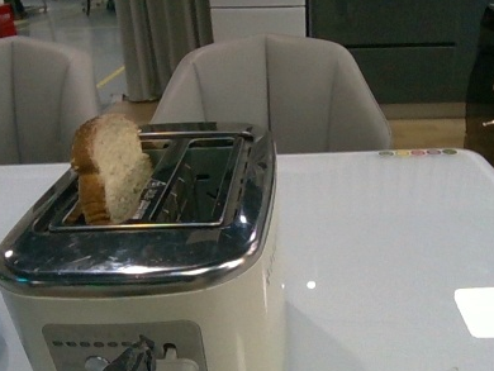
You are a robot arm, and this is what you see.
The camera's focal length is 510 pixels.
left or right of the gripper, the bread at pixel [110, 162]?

Left.

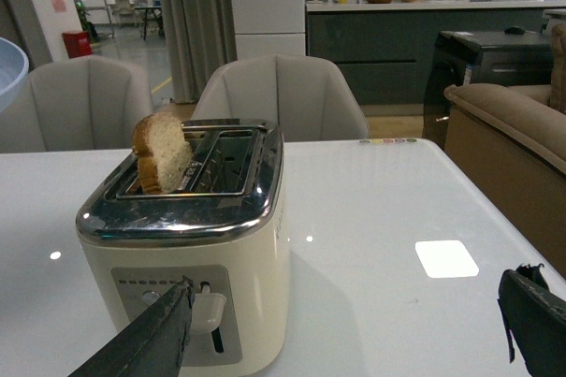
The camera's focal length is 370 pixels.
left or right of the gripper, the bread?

Left.

